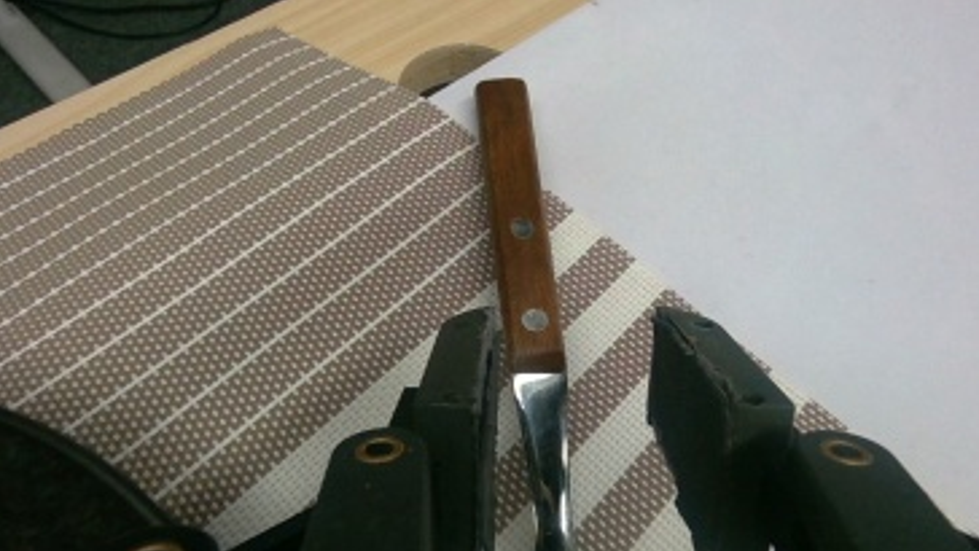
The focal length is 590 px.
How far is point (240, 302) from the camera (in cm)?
14.5
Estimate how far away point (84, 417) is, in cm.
12.8
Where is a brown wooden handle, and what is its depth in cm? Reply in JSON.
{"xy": [525, 280], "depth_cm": 14.1}
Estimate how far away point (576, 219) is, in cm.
16.6
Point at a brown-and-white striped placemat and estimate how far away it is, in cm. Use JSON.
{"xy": [221, 253], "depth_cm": 15.1}
